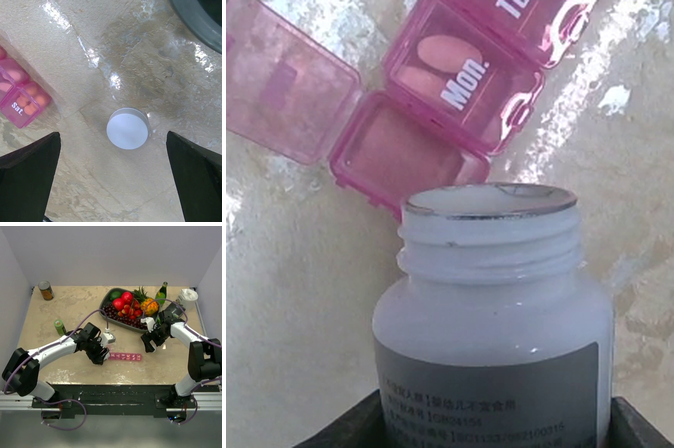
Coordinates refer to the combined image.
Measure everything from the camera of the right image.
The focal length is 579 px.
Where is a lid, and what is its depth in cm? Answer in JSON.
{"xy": [273, 77], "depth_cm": 13.0}
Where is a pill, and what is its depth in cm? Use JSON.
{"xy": [446, 57], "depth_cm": 15.2}
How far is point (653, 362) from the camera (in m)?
0.224
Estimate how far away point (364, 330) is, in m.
0.192
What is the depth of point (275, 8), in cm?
15.8
